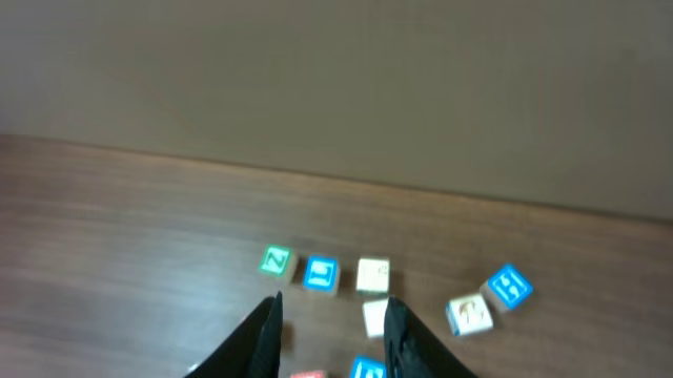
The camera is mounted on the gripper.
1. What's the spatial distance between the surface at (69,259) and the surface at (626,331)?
Around 23.9 in
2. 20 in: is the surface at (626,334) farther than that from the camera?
No
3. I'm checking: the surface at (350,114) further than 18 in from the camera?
No
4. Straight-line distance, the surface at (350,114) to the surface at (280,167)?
Around 5.7 in
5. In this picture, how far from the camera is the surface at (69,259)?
Around 16.6 in
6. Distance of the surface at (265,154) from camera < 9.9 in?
No
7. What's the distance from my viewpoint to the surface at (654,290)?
Around 12.7 in
